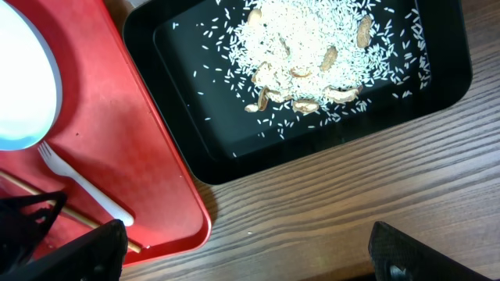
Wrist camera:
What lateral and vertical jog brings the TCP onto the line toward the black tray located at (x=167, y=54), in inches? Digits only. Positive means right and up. [-3.4, +1.7]
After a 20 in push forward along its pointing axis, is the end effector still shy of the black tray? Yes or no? no
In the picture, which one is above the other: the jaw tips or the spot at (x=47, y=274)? the jaw tips
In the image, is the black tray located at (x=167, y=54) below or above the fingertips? above
